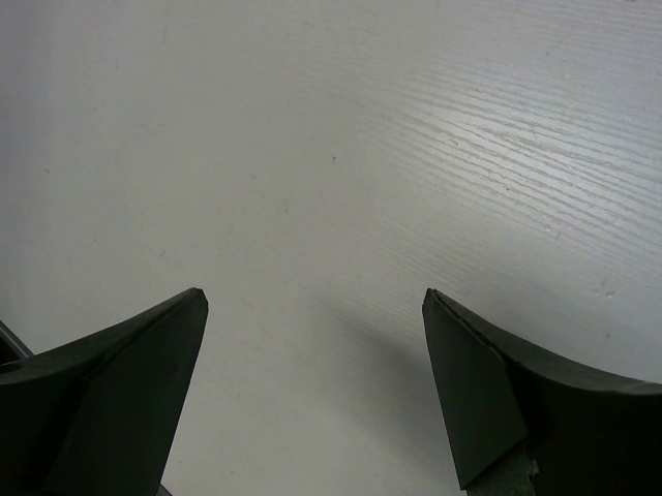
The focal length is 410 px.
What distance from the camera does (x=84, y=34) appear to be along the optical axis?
0.408 meters

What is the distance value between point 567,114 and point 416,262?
0.121 meters

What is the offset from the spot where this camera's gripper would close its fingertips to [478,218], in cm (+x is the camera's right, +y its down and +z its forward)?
(9.6, -3.8, 9.7)

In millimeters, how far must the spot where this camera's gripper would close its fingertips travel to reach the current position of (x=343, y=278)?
140

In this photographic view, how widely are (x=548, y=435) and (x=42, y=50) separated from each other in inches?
22.58

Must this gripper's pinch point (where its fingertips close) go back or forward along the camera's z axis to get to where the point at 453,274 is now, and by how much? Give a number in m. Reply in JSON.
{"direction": "forward", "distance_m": 0.105}

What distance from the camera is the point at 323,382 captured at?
11.80 inches

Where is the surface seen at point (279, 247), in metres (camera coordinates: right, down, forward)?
(-0.040, -0.005, 0.311)

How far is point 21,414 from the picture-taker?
0.060 metres

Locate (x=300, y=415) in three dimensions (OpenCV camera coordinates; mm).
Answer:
(-24, 124, 310)

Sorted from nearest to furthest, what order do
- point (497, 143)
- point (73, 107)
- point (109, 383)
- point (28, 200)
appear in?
1. point (109, 383)
2. point (497, 143)
3. point (73, 107)
4. point (28, 200)

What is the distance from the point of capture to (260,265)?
32.1 cm

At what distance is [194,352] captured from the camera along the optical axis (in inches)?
5.46

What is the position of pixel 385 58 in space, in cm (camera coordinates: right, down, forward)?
(3.6, -13.1, 26.9)

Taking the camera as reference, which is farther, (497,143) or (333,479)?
(333,479)

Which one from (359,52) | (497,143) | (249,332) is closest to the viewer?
(497,143)

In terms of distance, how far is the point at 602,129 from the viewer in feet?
0.710

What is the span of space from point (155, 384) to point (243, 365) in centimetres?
23.5

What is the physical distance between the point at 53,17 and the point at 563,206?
20.69 inches

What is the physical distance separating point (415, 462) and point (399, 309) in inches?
4.10

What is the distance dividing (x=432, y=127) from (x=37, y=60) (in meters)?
0.455

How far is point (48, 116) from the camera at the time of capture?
0.441 meters

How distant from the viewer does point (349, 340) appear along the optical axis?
289 mm

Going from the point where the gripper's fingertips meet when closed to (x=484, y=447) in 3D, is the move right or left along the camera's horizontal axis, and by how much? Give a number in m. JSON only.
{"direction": "right", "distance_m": 0.041}

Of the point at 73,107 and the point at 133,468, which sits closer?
the point at 133,468

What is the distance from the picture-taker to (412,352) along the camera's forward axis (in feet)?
0.881

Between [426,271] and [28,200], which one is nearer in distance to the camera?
[426,271]
